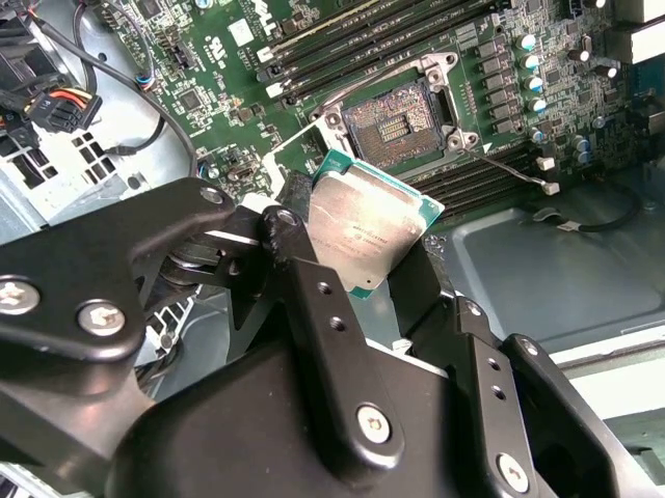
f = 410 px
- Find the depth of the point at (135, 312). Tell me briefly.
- Depth: 6.7cm.
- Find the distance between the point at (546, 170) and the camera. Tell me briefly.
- Roughly 28.2cm from the viewpoint.
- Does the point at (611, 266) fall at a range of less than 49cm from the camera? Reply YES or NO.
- YES
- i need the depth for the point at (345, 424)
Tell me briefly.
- 6.2cm from the camera.
